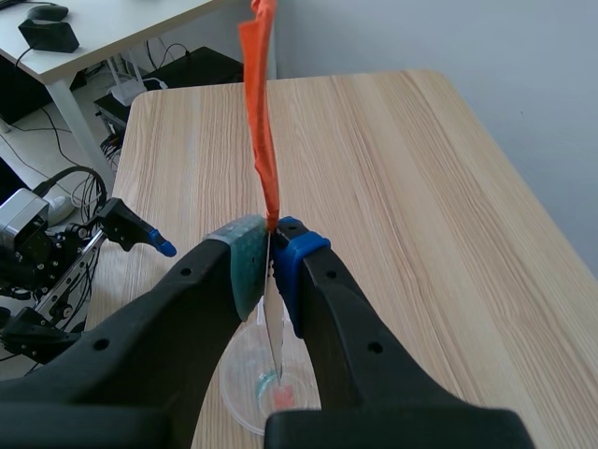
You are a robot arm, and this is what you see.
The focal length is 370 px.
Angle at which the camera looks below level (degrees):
52°
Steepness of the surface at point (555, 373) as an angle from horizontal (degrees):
0°
